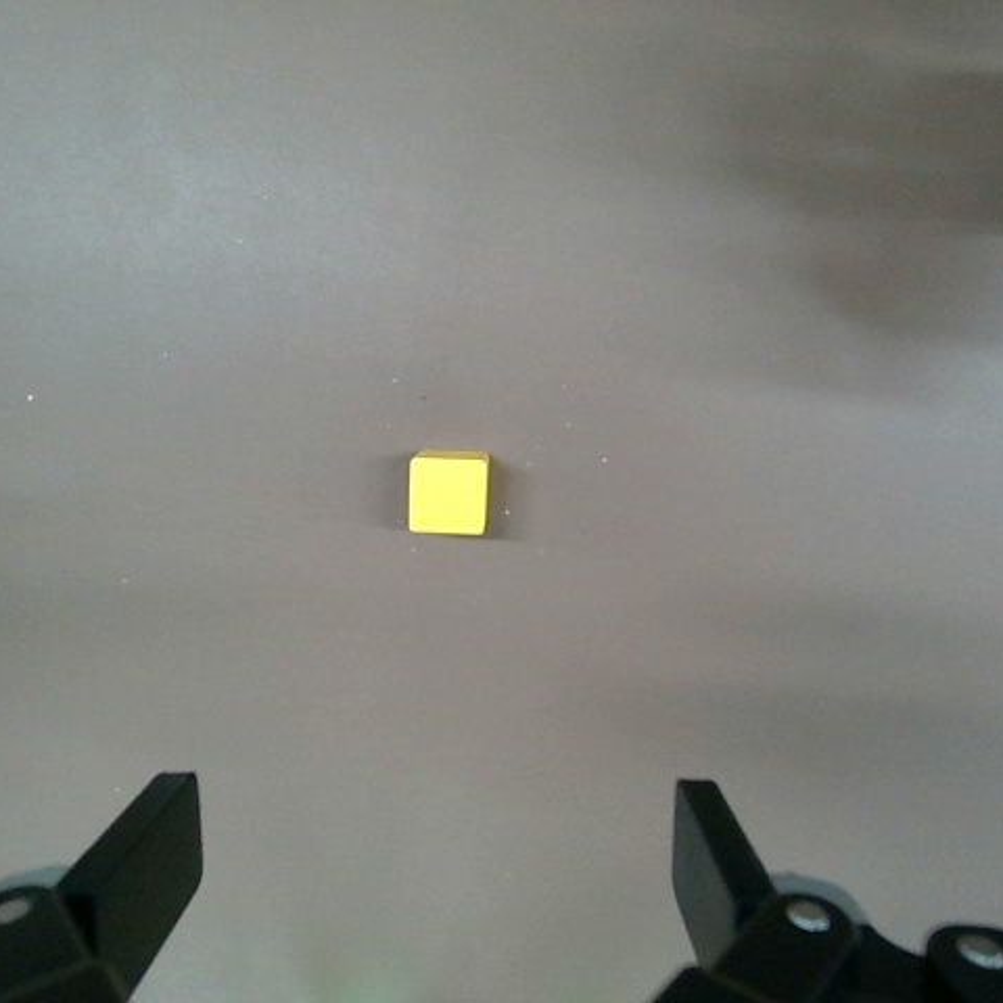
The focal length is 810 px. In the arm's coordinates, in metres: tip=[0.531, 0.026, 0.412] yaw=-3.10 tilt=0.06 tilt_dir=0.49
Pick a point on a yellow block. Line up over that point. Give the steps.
Yellow block: pixel (448, 481)
Going straight down, the gripper lands at: (510, 505)
Error right in the picture ≈ -0.039 m
Error up in the picture ≈ 0.023 m
Picture right, in the arm's axes = (cos(yaw), sin(yaw)) = (cos(-3.10), sin(-3.10)) = (-0.999, -0.042)
Picture up, in the arm's axes = (-sin(yaw), cos(yaw)) = (0.042, -0.999)
Move = error right × picture right + error up × picture up = -0.039 × (-0.999, -0.042) + 0.023 × (0.042, -0.999) = (0.040, -0.021) m
Target = tip + move = (0.531, 0.026) + (0.040, -0.021) = (0.571, 0.005) m
Length of the move = √(0.040² + (-0.021)²) = 0.045 m
Lined up before the move (within 0.02 m)? 0.045 ≥ 0.02, so no
